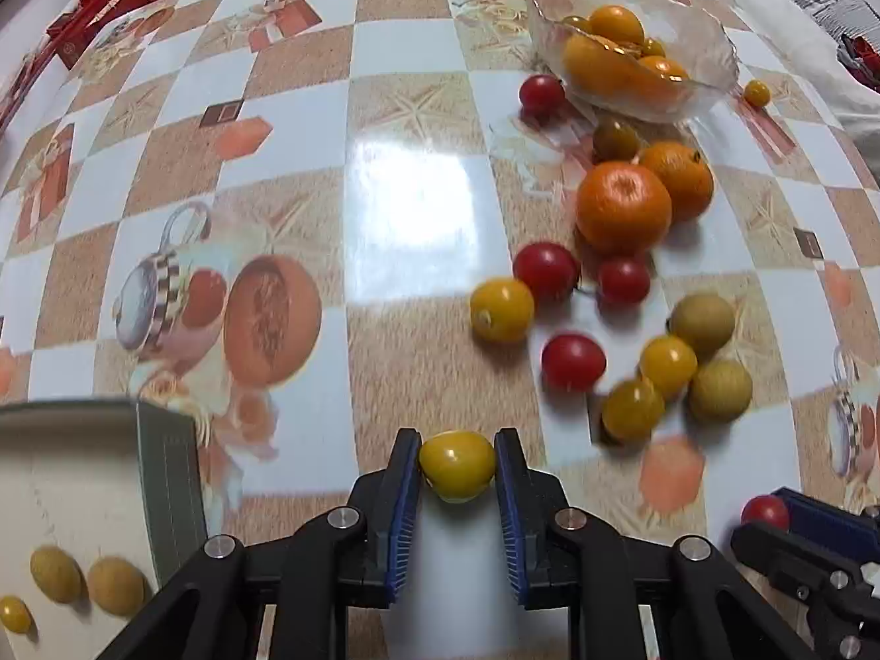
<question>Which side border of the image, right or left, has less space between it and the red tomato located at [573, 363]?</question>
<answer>right</answer>
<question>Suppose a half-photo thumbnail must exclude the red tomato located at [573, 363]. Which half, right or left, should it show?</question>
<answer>left</answer>
